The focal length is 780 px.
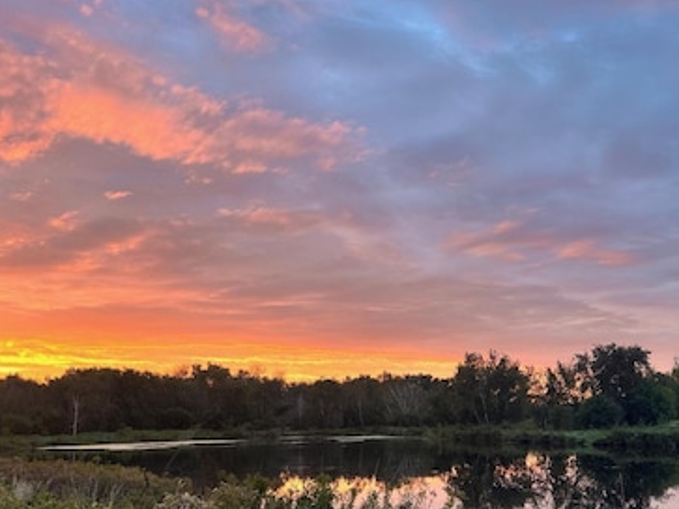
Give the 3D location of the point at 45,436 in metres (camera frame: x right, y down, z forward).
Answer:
(-21.60, 13.58, 58.32)

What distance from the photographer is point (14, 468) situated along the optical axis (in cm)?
1432

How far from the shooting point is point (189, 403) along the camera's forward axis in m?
74.8

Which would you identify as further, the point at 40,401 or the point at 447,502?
the point at 40,401

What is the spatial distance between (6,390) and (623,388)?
53596mm

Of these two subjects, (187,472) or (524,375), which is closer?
(187,472)

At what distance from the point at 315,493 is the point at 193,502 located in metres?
8.03

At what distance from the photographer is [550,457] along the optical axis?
159 ft

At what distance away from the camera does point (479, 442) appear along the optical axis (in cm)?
6394

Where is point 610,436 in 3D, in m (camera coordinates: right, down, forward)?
(20.84, 14.04, 58.00)

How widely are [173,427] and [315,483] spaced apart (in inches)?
2419

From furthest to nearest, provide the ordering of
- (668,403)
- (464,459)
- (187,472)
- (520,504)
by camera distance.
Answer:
(668,403)
(464,459)
(187,472)
(520,504)

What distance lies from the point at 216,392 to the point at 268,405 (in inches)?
214

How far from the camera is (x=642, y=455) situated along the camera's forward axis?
49302 millimetres

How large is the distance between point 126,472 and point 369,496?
519 centimetres

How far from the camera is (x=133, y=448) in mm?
46157

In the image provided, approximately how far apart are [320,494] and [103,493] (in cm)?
359

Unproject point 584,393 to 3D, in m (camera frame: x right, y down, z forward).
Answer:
(24.42, 13.93, 75.72)

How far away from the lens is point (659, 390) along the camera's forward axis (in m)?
67.3

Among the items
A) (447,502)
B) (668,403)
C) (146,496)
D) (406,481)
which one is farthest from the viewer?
(668,403)

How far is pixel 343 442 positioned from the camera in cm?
5451

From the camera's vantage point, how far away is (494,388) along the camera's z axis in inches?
2895

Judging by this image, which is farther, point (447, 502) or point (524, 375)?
point (524, 375)
